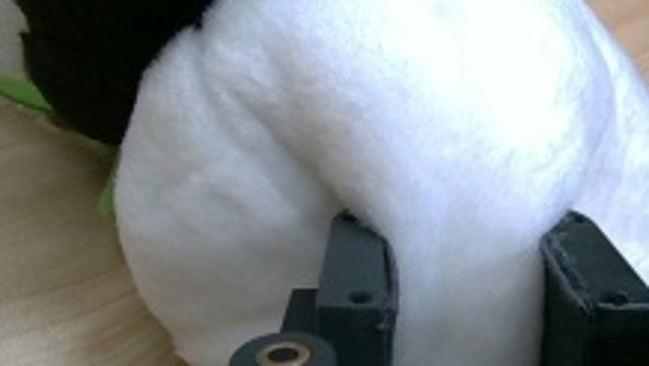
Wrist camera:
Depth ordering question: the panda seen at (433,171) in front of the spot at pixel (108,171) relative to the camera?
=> Yes.
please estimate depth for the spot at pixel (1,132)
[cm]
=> 18.6
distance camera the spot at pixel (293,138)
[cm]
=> 9.9
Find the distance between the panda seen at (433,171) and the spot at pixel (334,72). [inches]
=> 1.0
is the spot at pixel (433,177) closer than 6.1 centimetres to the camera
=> No.
